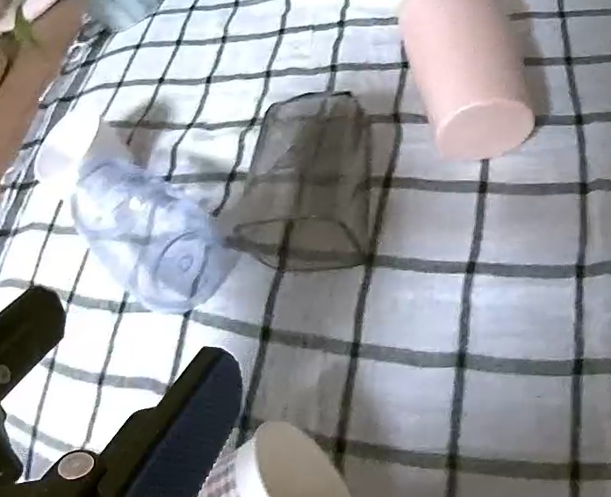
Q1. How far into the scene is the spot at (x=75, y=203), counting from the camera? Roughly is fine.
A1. 35 cm

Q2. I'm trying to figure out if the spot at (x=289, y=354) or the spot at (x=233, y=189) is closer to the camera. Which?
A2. the spot at (x=289, y=354)

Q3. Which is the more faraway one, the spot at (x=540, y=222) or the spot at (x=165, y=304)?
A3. the spot at (x=165, y=304)

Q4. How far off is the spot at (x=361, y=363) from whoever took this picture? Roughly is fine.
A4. 28 cm

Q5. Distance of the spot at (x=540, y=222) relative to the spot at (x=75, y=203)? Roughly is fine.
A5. 30 cm

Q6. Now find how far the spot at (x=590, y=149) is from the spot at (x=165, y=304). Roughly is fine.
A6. 27 cm

